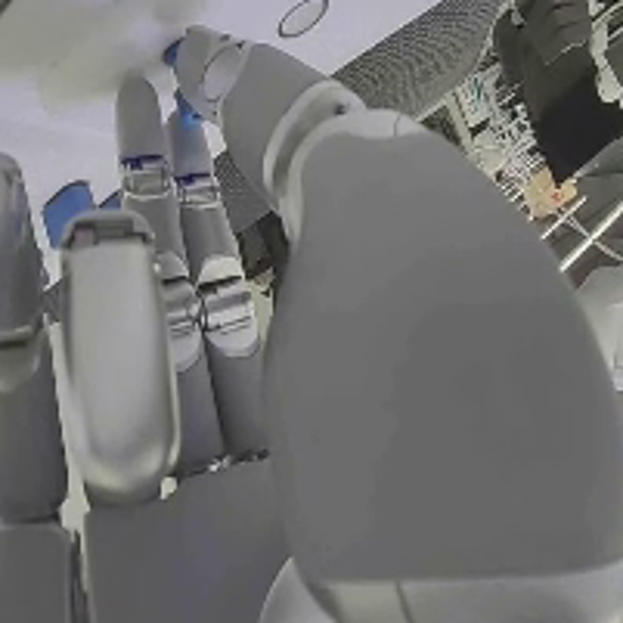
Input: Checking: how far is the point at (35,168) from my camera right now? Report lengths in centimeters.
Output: ~13.3 centimeters
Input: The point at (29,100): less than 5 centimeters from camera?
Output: no
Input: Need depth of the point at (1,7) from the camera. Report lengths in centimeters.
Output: ~5.1 centimeters
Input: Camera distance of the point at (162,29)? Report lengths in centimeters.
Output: ~10.5 centimeters
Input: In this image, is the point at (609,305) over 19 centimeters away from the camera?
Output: yes
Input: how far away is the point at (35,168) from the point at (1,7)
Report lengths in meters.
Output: ~0.097 meters
